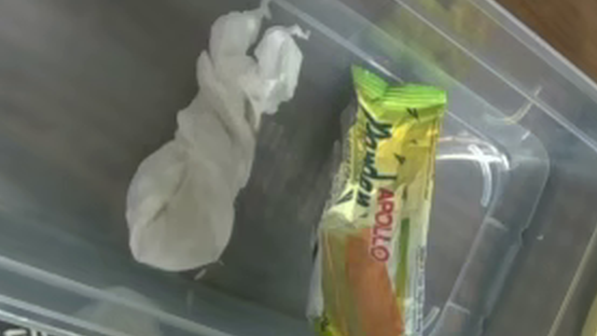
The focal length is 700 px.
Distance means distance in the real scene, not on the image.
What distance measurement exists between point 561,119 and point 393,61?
7.9cm

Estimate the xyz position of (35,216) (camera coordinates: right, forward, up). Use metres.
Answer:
(-0.092, 0.266, -0.018)

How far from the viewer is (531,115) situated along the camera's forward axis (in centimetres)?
32.6

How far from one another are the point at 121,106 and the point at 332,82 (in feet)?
0.28

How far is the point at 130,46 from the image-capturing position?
0.27 m

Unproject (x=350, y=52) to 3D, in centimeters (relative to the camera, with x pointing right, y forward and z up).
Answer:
(2.3, 30.4, 4.9)

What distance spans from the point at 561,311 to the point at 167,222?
15.9 centimetres

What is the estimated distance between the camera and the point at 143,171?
0.26 metres

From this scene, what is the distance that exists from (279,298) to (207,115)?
0.09 m

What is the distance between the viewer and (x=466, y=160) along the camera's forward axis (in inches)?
12.99

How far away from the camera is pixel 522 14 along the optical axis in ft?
1.11

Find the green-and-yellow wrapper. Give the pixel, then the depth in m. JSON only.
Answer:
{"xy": [382, 238], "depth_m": 0.258}

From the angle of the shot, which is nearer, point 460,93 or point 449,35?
point 449,35

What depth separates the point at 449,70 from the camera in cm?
31.1

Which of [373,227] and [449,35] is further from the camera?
[449,35]

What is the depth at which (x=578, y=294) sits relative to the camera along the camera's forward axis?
269mm

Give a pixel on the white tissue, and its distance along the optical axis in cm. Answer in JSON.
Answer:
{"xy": [212, 141], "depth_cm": 25.8}

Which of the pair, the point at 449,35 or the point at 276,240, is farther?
the point at 276,240

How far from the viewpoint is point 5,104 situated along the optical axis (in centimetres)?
26.1
